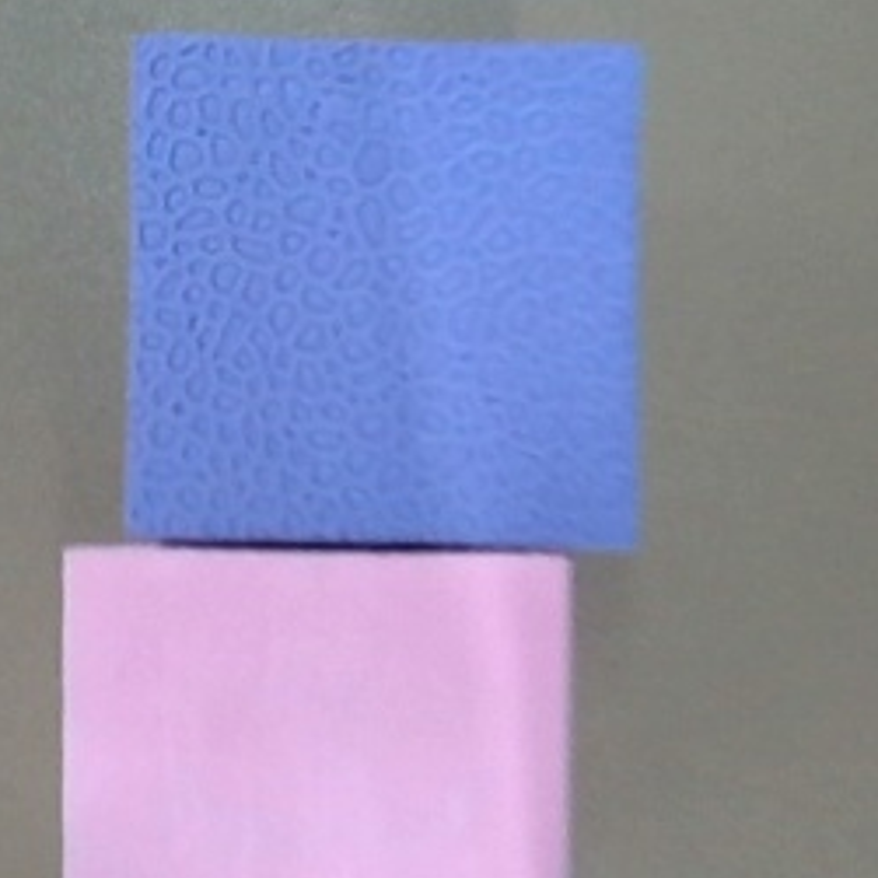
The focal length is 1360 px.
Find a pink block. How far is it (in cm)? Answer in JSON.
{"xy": [316, 743], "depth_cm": 15.7}
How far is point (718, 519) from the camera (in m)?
0.219
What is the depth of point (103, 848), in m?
0.157
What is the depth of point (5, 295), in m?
0.216
